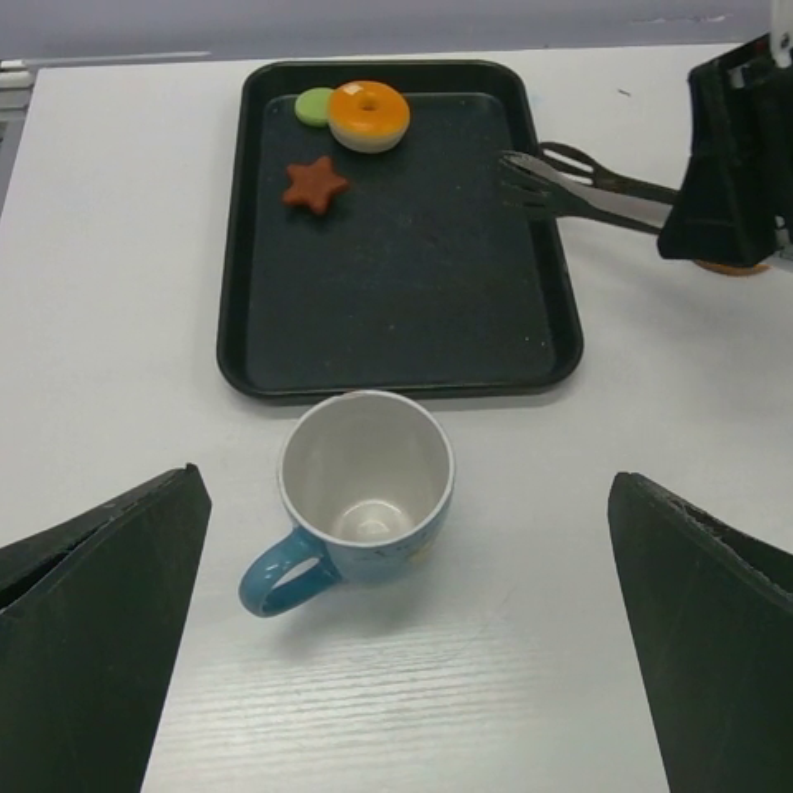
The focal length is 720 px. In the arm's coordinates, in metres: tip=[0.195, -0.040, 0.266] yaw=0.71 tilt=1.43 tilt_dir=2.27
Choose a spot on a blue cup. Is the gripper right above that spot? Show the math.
Blue cup: at (367, 470)
Going straight down, the gripper lands at: (409, 696)
Gap right in the picture ≈ -0.026 m
Gap up in the picture ≈ 0.112 m
Picture right, in the arm's axes = (cos(yaw), sin(yaw)) = (cos(0.71), sin(0.71)) = (0.758, 0.652)
Picture up, in the arm's axes = (-sin(yaw), cos(yaw)) = (-0.652, 0.758)
Move = gap right · picture right + gap up · picture up = -0.026 · (0.758, 0.652) + 0.112 · (-0.652, 0.758) = (-0.093, 0.068) m
New position = tip + move = (0.195, -0.040) + (-0.093, 0.068) = (0.102, 0.028) m
Distance to move = √((-0.093)² + 0.068²) = 0.115 m
Lined up (within 0.02 m)? 0.115 ≥ 0.02, so no
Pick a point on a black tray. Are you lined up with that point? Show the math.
Black tray: at (400, 296)
Going straight down, the gripper lands at: (409, 696)
Gap right in the picture ≈ -0.013 m
Gap up in the picture ≈ 0.270 m
Picture right, in the arm's axes = (cos(yaw), sin(yaw)) = (cos(0.71), sin(0.71)) = (0.758, 0.652)
Picture up, in the arm's axes = (-sin(yaw), cos(yaw)) = (-0.652, 0.758)
Move = gap right · picture right + gap up · picture up = -0.013 · (0.758, 0.652) + 0.270 · (-0.652, 0.758) = (-0.186, 0.196) m
New position = tip + move = (0.195, -0.040) + (-0.186, 0.196) = (0.009, 0.156) m
Distance to move = √((-0.186)² + 0.196²) = 0.270 m
Lined up (within 0.02 m)? 0.270 ≥ 0.02, so no
